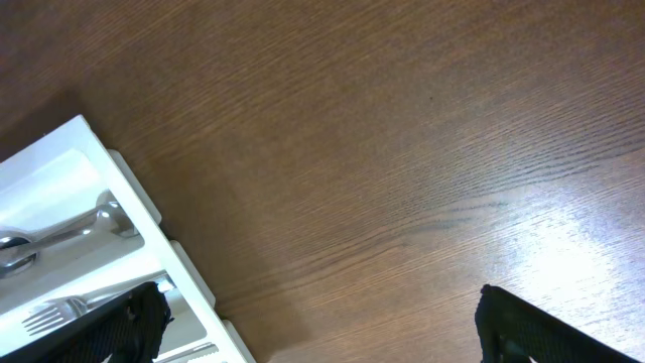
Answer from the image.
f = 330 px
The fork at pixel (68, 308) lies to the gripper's left.
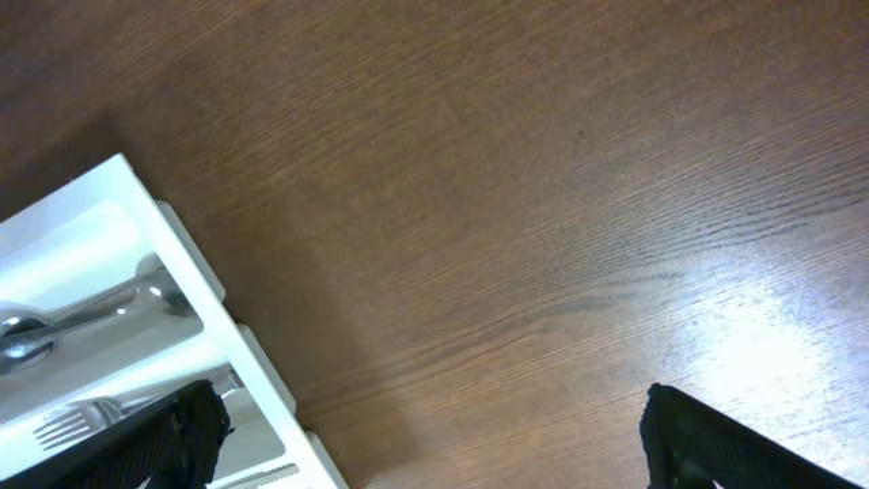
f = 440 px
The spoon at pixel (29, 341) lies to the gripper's left.
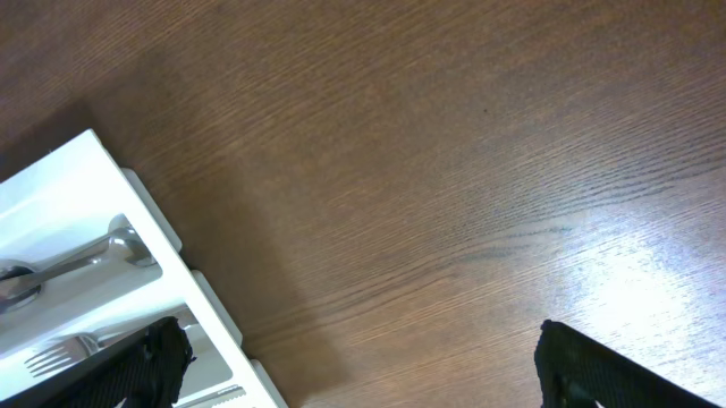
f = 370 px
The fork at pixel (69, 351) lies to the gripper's left.
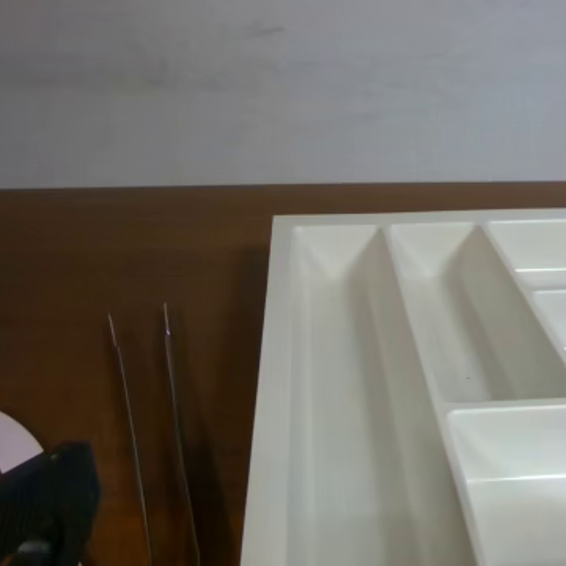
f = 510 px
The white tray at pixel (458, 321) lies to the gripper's right.
